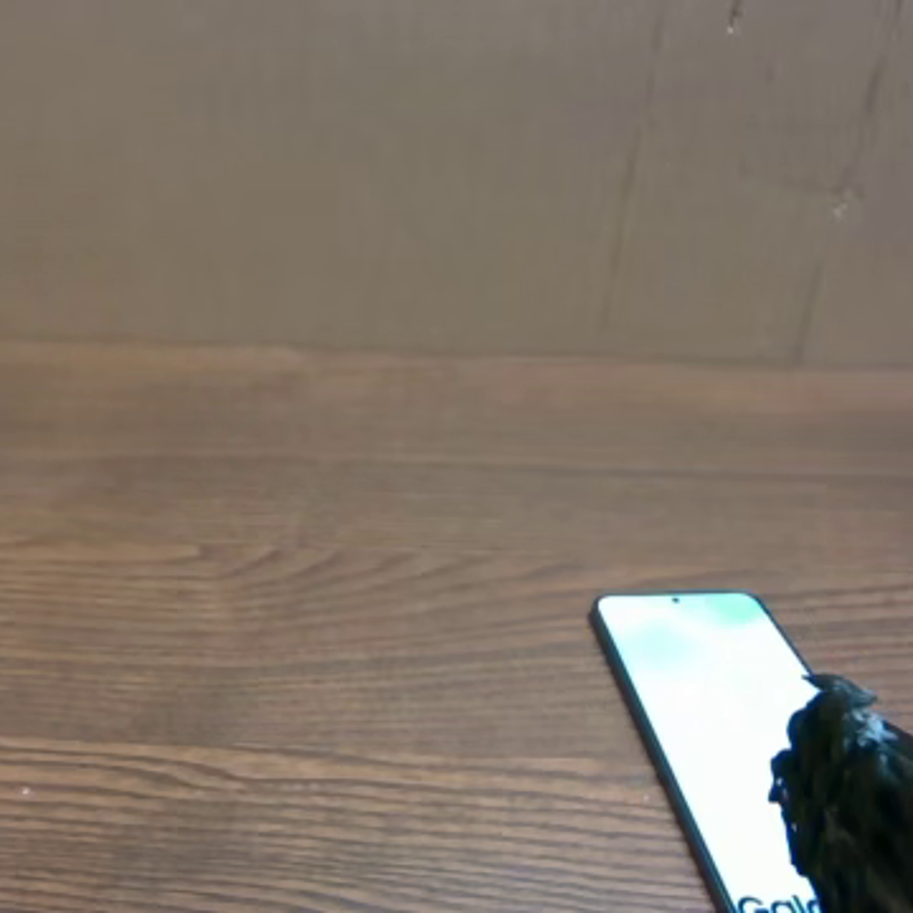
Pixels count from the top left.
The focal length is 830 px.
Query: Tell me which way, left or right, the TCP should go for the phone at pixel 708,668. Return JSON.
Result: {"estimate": "right"}
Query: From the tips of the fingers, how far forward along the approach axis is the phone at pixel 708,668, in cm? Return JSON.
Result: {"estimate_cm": 18.7}
